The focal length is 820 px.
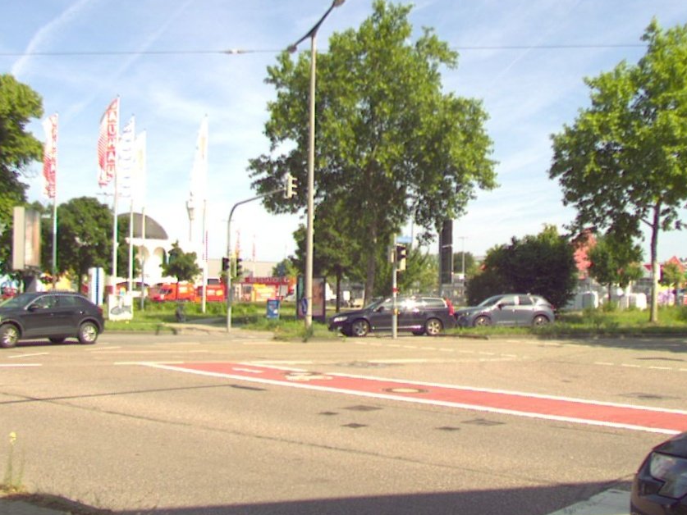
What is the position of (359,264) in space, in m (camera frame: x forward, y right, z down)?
(45.09, 0.90, 0.36)

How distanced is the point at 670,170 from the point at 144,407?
31450 mm

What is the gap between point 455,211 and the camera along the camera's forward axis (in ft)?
130

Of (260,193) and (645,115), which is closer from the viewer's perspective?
(260,193)

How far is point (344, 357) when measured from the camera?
21186 mm

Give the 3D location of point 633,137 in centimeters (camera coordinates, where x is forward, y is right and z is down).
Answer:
(4007, 1416, -568)

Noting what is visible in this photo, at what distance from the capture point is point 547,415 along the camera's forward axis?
10500 millimetres

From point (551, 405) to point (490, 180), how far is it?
1076 inches

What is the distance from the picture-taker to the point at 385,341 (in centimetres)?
2765

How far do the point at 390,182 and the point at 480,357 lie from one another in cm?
1798

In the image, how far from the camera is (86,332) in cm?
2433

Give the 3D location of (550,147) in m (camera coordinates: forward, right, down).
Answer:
(41.19, 10.41, -5.37)

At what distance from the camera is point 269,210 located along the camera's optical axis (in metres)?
36.9

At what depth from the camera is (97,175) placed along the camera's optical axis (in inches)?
1781

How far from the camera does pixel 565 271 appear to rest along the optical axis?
4665 centimetres

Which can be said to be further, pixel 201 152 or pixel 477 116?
pixel 201 152

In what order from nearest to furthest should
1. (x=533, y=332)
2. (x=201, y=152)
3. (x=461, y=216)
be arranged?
(x=533, y=332)
(x=461, y=216)
(x=201, y=152)

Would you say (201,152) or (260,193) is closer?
(260,193)

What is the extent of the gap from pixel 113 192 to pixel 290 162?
16.6 metres

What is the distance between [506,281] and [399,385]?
3376 centimetres

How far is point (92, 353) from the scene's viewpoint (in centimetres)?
2140

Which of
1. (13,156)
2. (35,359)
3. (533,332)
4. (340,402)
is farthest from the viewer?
(13,156)

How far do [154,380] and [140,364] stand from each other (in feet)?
11.3
